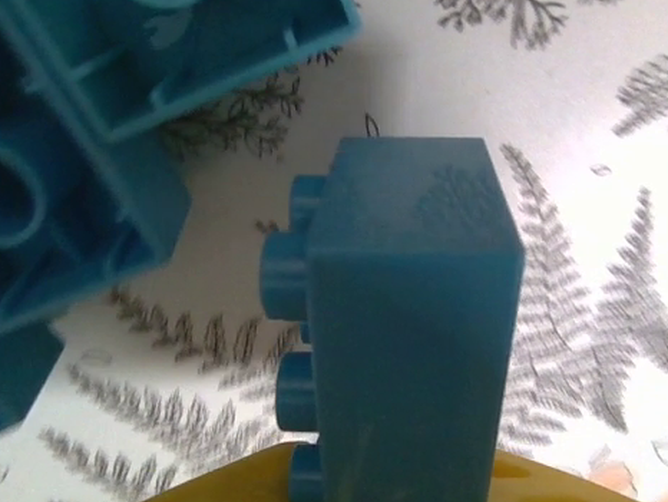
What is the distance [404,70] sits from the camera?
0.280 ft

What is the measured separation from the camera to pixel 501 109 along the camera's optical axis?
0.09m

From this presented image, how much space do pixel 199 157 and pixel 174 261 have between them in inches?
0.77

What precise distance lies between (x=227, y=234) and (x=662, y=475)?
0.407ft

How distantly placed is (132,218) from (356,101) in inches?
1.52

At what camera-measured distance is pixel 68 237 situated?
7.8cm

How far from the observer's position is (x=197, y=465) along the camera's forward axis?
0.396 ft

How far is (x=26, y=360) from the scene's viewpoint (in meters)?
0.09

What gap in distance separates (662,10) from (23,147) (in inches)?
3.59

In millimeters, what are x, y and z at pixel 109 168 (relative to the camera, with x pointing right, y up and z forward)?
(-25, 9, 65)

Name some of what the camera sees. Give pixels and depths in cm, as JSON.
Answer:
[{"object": "blue brick", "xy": [404, 352], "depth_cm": 5.3}]

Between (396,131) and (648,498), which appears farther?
(648,498)

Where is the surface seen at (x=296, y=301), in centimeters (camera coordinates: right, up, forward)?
(-0.4, -0.5, 5.7)

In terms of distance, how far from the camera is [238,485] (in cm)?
7.6

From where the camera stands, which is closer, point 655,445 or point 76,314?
point 76,314

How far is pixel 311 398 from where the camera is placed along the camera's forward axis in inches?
2.55

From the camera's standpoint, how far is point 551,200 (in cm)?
9.7
